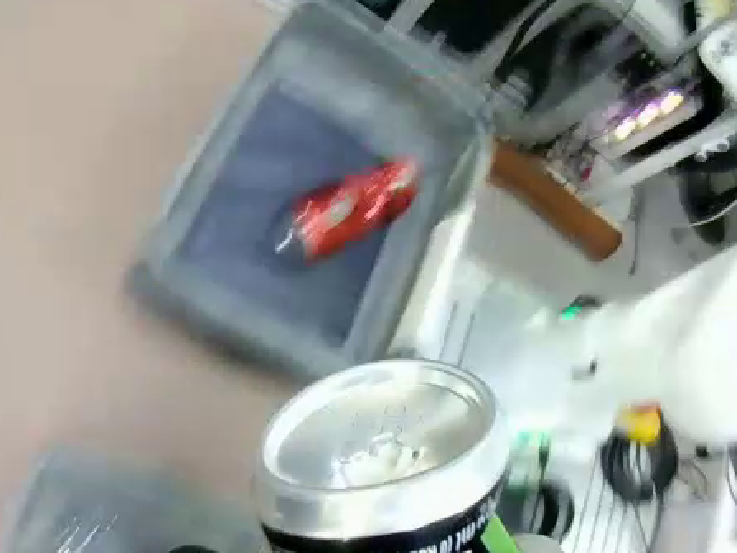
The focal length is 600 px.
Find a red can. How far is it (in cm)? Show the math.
Pixel: (347, 207)
Endpoints: (335, 184), (362, 239)
Size in pixels = sqrt((362 - 335)^2 + (239 - 184)^2) = 61 px
Actual size: about 5.8 cm
Distance = focal length * actual size / size in pixels = 600 * 5.8 / 61 = 57.0 cm
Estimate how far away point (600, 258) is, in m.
1.814
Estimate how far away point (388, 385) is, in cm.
12.5
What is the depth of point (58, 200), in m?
0.462
